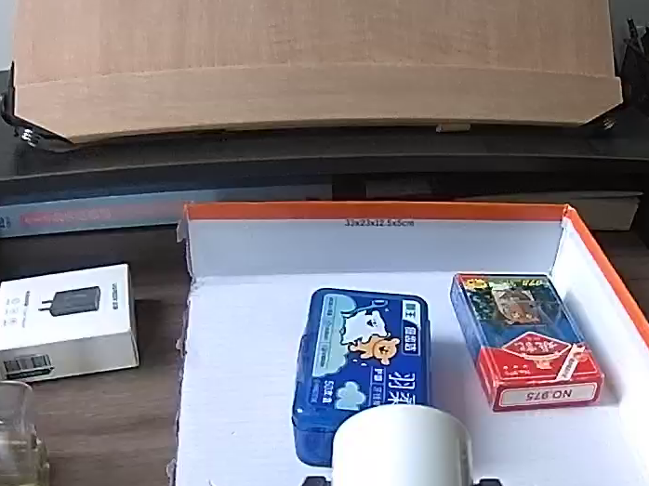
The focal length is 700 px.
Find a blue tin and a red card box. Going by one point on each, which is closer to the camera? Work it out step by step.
Blue tin: at (365, 368), depth: about 30.8 cm
Red card box: at (528, 340), depth: about 35.5 cm
Depths: 30.8 < 35.5
Answer: blue tin
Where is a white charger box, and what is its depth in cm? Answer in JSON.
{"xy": [65, 321], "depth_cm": 32.4}
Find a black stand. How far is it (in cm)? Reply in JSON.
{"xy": [314, 177], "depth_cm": 38.7}
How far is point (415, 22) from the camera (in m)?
0.402
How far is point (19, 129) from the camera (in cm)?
35.0
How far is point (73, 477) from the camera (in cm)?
28.5
